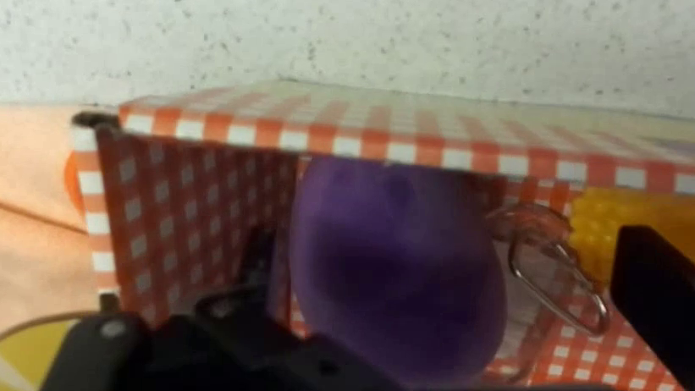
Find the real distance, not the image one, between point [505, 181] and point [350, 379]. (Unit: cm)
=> 13.5 cm
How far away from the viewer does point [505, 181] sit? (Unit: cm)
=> 21.1 cm
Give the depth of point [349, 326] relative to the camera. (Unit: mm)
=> 172 mm
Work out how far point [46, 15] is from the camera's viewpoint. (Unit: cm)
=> 21.9 cm
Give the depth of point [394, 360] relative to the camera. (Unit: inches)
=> 6.8 in
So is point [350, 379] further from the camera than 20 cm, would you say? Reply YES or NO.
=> NO
